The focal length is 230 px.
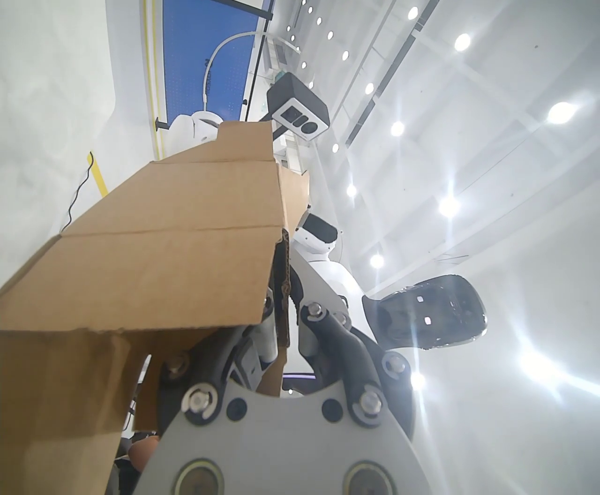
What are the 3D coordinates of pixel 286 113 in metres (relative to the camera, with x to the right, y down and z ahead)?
(0.000, -0.136, 0.218)

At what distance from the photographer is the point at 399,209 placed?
433.6cm

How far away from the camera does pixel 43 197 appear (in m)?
0.31

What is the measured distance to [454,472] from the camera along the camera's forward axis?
2.88 m

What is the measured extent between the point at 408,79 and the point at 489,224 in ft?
10.14

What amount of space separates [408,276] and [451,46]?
12.776 feet

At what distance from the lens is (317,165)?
19.434 ft

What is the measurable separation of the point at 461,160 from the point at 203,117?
4425 mm

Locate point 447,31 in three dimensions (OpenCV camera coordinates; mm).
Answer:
(2628, -3604, 3285)

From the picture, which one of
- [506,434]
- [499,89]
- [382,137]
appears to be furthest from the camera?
[382,137]

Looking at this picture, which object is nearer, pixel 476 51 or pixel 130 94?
pixel 130 94

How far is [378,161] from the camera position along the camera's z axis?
474.9 cm

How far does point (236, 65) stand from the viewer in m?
2.45

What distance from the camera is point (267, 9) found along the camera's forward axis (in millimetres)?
2099

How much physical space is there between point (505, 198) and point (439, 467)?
4.08m

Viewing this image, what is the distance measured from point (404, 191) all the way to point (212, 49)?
377.8cm

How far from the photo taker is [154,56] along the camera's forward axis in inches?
90.61

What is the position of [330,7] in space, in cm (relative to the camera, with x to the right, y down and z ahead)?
(103.9, -581.9, 493.6)

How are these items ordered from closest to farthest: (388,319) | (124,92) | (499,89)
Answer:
1. (388,319)
2. (124,92)
3. (499,89)

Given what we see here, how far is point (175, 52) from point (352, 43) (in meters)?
4.32

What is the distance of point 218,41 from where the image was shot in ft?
7.33
